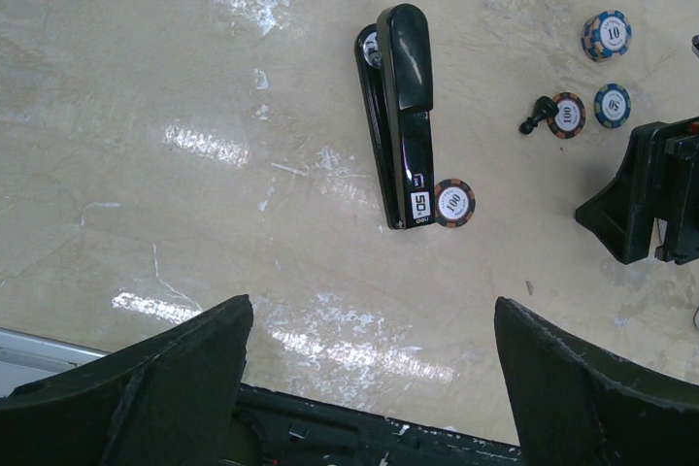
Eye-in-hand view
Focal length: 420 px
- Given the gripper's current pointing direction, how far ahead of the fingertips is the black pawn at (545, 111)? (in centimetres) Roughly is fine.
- 23 centimetres more.
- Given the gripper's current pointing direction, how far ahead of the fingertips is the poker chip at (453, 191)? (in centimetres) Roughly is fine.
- 17 centimetres more.
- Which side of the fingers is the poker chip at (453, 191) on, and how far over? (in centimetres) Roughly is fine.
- 6 centimetres right, roughly.
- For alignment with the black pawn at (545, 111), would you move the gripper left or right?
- The black pawn at (545, 111)? right.
